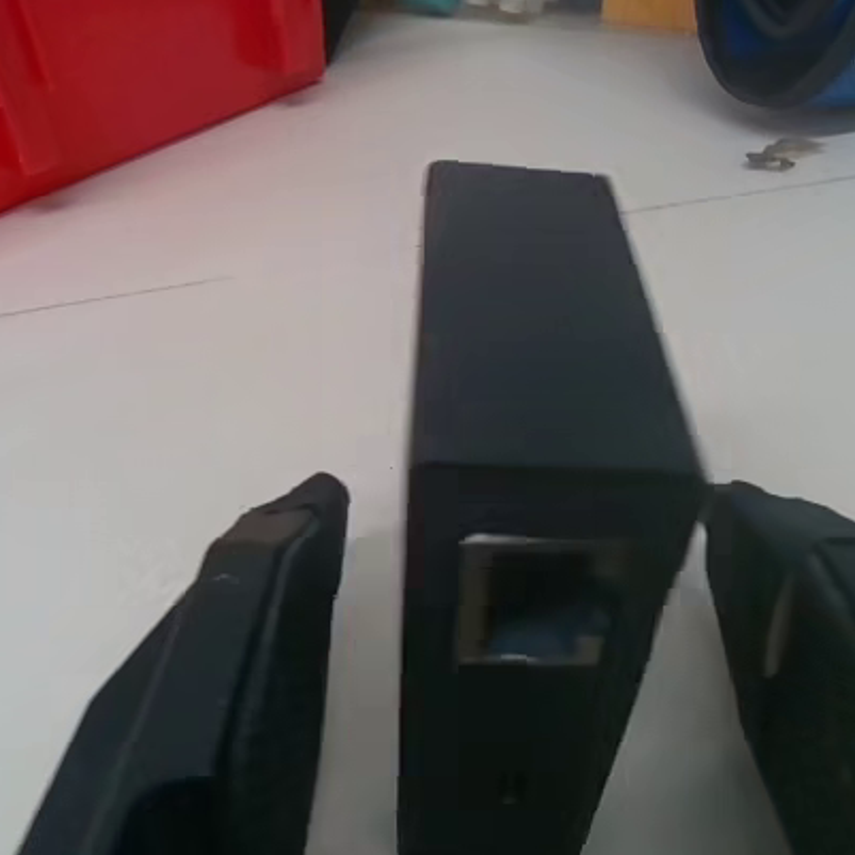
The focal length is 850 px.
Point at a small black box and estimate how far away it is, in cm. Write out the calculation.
Pixel: (555, 478)
Edge pixels: (407, 510), (693, 522)
Span in the image = sqrt((693 - 407)**2 + (522 - 510)**2) = 286 px
True span ~ 2.2 cm
Distance from the camera = focal length * true span / span in the image = 850 * 2.2 / 286 = 6.5 cm
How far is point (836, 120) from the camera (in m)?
0.27
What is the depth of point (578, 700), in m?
0.07
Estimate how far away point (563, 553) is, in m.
0.07
